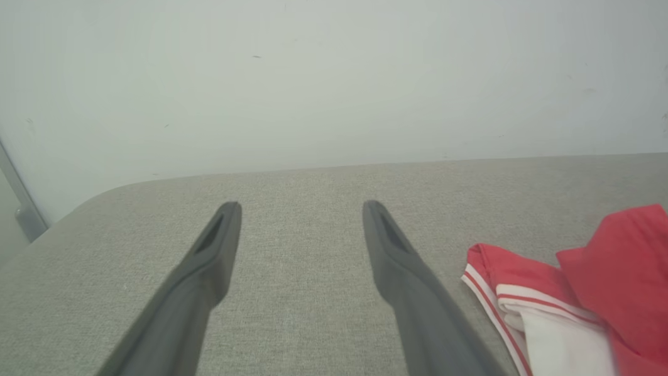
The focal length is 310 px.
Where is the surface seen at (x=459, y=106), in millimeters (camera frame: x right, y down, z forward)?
(252, -164, 630)

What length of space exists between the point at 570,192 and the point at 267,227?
0.37m

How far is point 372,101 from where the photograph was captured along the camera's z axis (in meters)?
0.62

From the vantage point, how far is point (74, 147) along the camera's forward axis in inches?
25.39

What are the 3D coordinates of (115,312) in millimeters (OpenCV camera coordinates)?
(-187, 107, 247)

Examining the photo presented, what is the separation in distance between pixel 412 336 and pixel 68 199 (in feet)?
3.07

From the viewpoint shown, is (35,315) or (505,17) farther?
(505,17)

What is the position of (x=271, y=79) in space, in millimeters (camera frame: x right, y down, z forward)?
(-121, -212, 590)

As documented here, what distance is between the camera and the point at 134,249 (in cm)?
32.2

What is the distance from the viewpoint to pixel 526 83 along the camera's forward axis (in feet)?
2.02

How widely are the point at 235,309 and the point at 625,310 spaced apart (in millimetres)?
262

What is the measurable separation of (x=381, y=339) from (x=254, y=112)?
0.52m

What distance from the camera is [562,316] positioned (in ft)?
0.69

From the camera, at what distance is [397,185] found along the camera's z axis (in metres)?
0.42

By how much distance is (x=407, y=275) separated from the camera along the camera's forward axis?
75 mm

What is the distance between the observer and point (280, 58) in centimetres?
57.4

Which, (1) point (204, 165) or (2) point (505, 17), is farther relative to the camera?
(1) point (204, 165)

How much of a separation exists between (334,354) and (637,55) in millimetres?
792

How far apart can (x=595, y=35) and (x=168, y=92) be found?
2.712 feet

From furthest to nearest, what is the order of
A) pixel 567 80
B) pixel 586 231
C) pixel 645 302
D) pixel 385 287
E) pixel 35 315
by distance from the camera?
pixel 567 80 > pixel 586 231 > pixel 35 315 > pixel 645 302 > pixel 385 287

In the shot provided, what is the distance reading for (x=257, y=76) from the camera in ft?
1.93

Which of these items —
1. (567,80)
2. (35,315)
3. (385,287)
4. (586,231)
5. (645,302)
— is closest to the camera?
(385,287)

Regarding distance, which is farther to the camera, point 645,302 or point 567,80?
point 567,80
